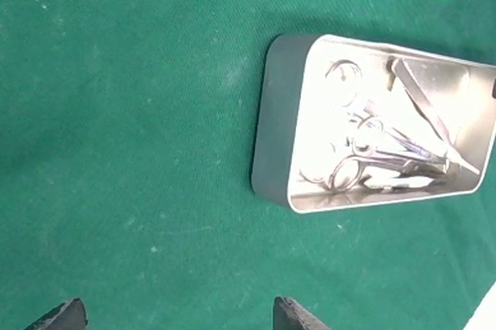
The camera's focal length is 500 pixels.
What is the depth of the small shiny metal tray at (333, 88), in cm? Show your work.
True span ≈ 9.7 cm
Edge pixels: (367, 206), (389, 45)
Span in the image = √((389 - 367)² + (206 - 45)²) = 162 px
Distance = focal length · true span / span in the image = 500 · 9.7 / 162 = 29.9 cm
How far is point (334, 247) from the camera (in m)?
0.330
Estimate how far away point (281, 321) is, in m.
0.135
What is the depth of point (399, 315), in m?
0.412
